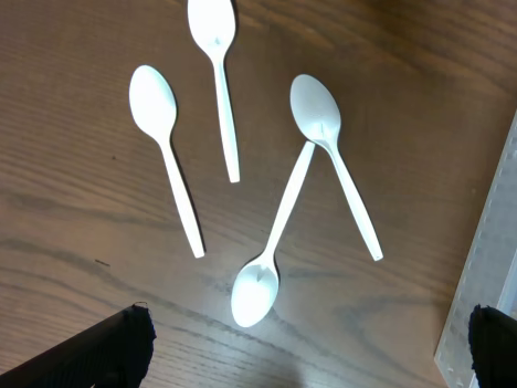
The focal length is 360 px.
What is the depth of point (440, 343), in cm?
30.8
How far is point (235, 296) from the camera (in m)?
0.305
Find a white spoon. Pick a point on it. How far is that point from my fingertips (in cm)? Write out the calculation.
Where the fingertips would meet: at (303, 326), depth ≈ 9.5 cm
White spoon: at (154, 108), depth ≈ 29.8 cm
Forward = object depth - fingertip depth = 29.8 - 9.5 = 20.3 cm
Right of the fingertips ≈ -12.7 cm
Down from the fingertips ≈ -10.9 cm
Straight-line distance = sqrt(forward^2 + right^2 + down^2) = sqrt(20.3^2 + (-12.7)^2 + (-10.9)^2) = 26.3 cm
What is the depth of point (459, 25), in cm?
30.0
